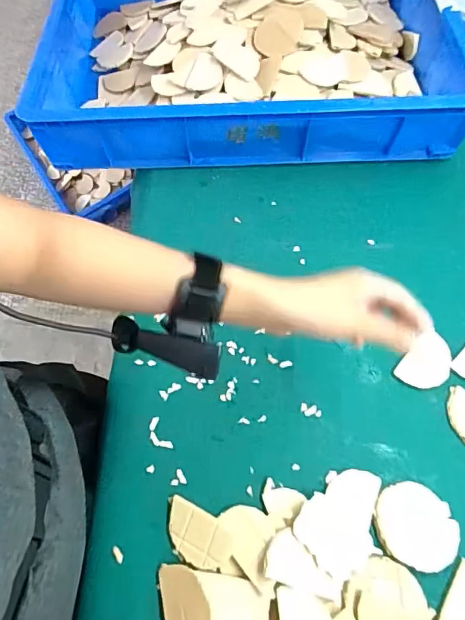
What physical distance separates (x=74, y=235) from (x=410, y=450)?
1.304 feet

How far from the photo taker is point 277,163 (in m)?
0.616

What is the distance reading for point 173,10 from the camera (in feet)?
2.272

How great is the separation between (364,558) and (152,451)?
0.215 metres

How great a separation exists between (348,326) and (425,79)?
536 mm

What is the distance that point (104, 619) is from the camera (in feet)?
1.480

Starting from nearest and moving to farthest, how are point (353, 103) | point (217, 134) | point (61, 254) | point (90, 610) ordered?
1. point (61, 254)
2. point (90, 610)
3. point (353, 103)
4. point (217, 134)

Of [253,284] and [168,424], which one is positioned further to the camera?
[168,424]

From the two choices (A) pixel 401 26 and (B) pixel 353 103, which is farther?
(A) pixel 401 26

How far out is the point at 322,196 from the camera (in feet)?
1.986

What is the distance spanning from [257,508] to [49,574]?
199mm

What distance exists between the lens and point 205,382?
0.519 meters

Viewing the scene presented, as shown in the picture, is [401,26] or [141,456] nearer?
[141,456]

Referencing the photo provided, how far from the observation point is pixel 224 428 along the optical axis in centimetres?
50.6

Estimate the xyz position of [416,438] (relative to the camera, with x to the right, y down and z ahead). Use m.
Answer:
(0.185, 0.123, 0.505)

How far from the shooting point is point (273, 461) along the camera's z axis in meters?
0.494

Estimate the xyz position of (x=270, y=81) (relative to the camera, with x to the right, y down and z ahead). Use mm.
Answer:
(56, -333, 594)

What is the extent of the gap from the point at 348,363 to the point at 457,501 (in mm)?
152

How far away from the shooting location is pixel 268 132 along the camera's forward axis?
57.3 cm

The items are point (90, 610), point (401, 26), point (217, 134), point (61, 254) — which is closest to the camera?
point (61, 254)

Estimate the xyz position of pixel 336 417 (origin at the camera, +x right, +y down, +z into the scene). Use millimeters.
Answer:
(107, 106, 512)

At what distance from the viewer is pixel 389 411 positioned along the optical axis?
513 millimetres

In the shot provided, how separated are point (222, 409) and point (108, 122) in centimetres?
37.4
